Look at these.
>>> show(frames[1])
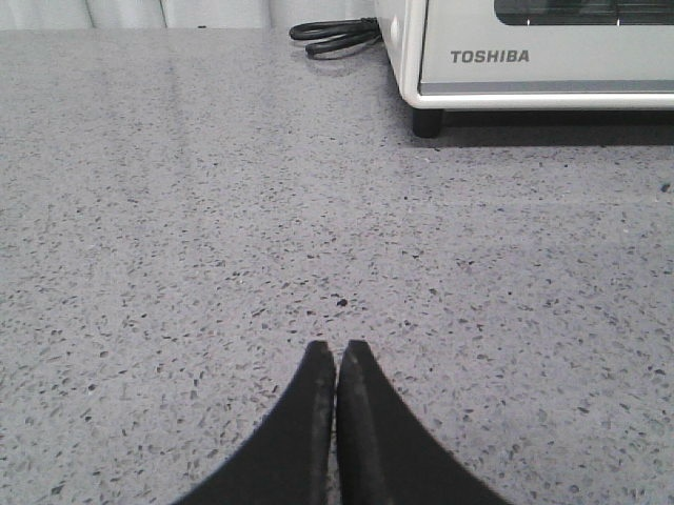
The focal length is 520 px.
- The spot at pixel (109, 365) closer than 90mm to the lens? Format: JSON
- {"value": false}
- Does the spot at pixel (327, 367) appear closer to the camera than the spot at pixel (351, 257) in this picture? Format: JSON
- {"value": true}
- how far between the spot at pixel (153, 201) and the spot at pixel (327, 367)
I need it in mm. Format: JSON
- {"value_mm": 191}
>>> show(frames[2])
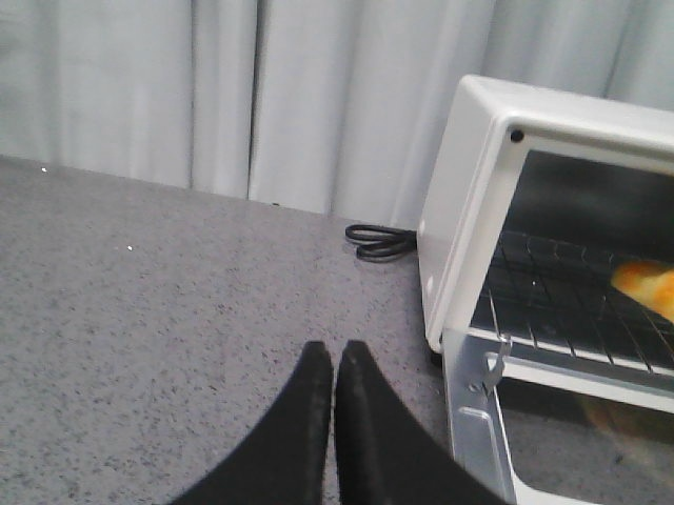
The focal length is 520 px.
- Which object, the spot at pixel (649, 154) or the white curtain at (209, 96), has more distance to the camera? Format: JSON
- {"value": "white curtain at (209, 96)"}
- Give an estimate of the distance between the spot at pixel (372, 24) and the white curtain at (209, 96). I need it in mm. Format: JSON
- {"value_mm": 204}
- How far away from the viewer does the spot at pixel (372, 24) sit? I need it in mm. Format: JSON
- {"value_mm": 575}
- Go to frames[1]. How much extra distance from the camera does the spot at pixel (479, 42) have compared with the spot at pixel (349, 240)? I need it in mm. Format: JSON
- {"value_mm": 42}
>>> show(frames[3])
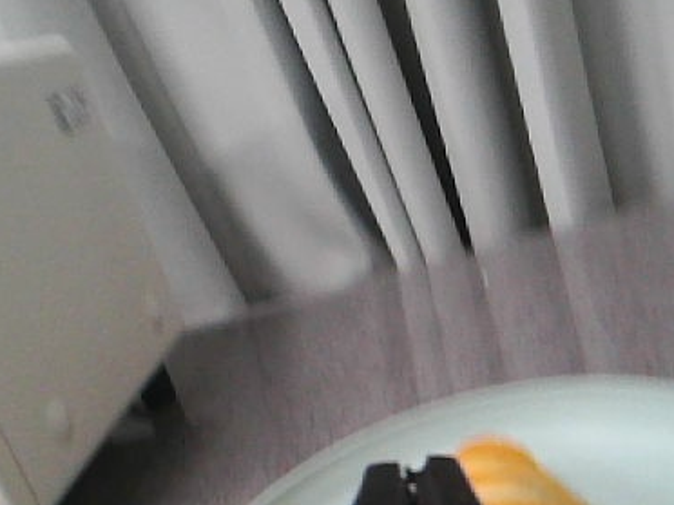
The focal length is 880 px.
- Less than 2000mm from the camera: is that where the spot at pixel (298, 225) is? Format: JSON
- {"value": true}
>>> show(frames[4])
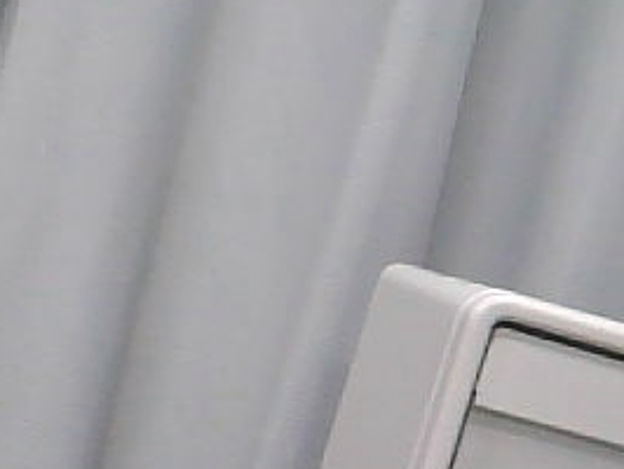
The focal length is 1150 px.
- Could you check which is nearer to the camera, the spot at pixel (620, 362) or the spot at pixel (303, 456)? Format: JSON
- {"value": "spot at pixel (620, 362)"}
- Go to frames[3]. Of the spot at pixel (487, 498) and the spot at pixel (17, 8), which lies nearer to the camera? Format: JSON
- {"value": "spot at pixel (487, 498)"}
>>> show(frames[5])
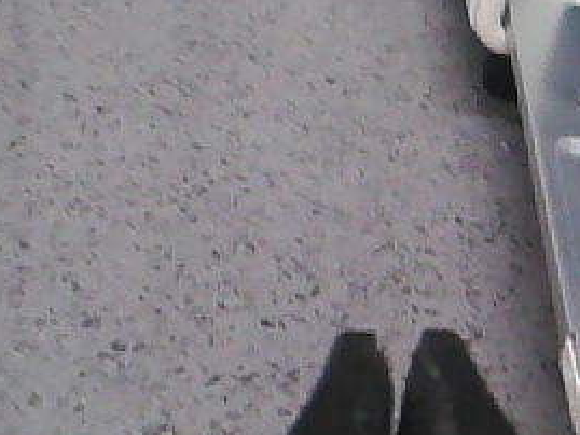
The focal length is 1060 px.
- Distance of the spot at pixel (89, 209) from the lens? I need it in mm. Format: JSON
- {"value_mm": 273}
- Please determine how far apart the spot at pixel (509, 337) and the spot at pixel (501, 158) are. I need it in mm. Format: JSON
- {"value_mm": 78}
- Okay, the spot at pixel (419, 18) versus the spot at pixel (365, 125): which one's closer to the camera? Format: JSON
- {"value": "spot at pixel (365, 125)"}
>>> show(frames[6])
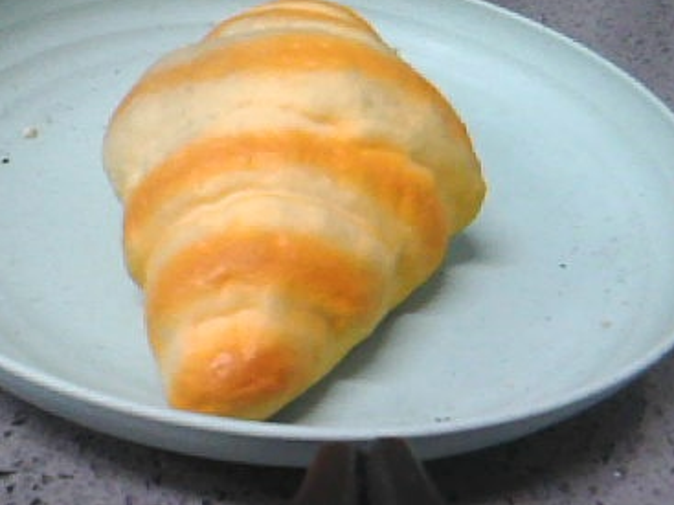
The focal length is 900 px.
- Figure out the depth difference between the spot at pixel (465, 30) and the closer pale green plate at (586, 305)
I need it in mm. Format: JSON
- {"value_mm": 79}
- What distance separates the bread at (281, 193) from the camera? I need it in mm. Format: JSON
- {"value_mm": 170}
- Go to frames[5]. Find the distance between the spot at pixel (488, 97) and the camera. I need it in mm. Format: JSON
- {"value_mm": 335}
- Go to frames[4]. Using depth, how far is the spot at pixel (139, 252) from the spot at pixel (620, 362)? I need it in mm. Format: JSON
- {"value_mm": 344}
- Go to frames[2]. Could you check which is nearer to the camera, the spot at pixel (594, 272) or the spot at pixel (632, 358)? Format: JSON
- {"value": "spot at pixel (632, 358)"}
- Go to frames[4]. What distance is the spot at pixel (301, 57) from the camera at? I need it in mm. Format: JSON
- {"value_mm": 620}
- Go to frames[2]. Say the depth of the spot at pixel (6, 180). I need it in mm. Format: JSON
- {"value_mm": 603}
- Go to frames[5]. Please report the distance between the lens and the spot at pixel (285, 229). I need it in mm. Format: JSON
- {"value_mm": 271}
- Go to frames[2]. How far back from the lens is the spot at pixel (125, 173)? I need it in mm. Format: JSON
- {"value_mm": 663}
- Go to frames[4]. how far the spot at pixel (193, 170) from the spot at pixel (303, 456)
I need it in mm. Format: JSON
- {"value_mm": 164}
